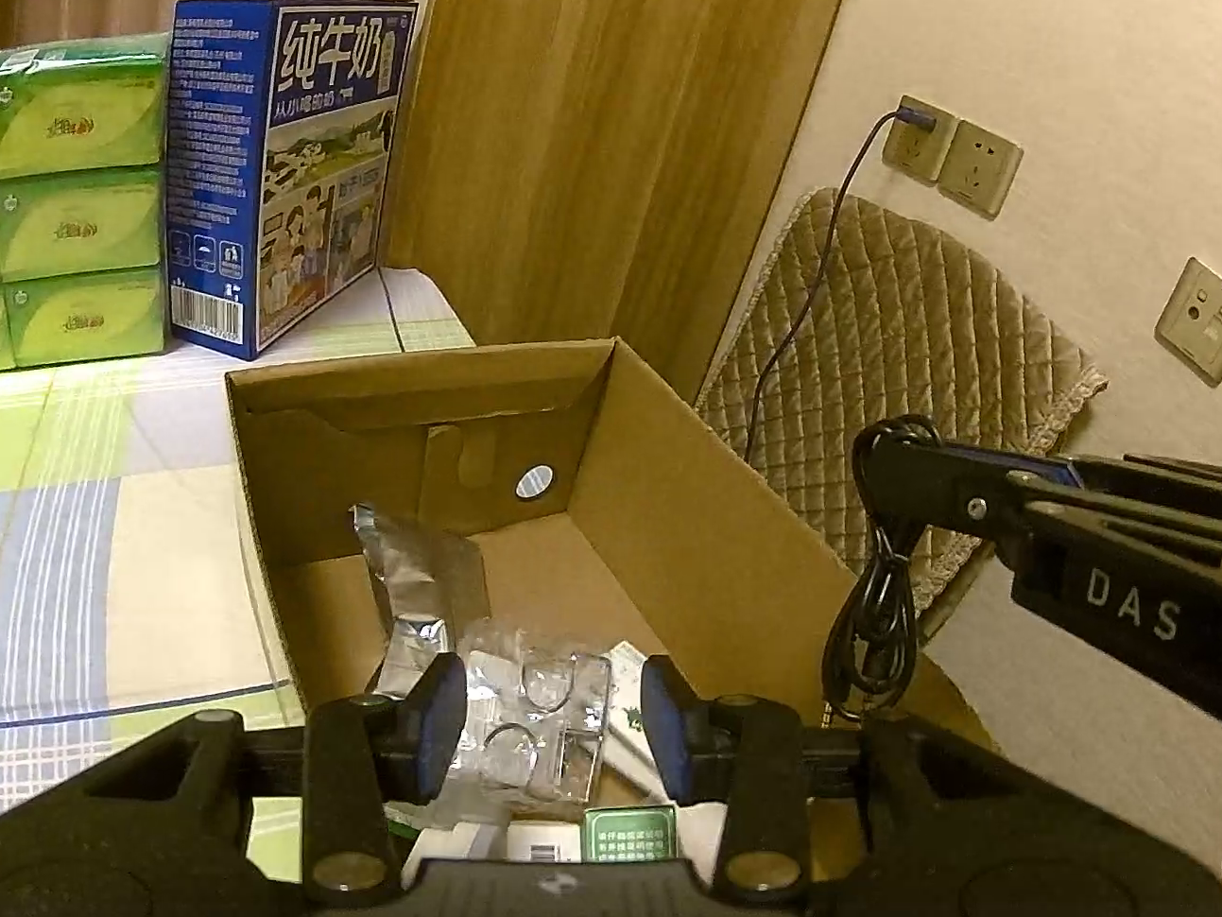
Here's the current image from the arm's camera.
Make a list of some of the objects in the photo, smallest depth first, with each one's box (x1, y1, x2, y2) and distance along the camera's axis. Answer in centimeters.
small green box: [582, 806, 679, 863]; 21.1 cm
clear plastic package: [452, 619, 612, 813]; 27.6 cm
silver plastic bag: [352, 503, 490, 698]; 31.3 cm
brown cardboard box: [228, 341, 853, 721]; 43.2 cm
small green box: [6, 267, 165, 367]; 45.1 cm
white wall socket: [938, 121, 1023, 218]; 59.8 cm
white wall socket: [883, 95, 958, 183]; 65.2 cm
beige quilted cushion: [697, 190, 1107, 611]; 66.2 cm

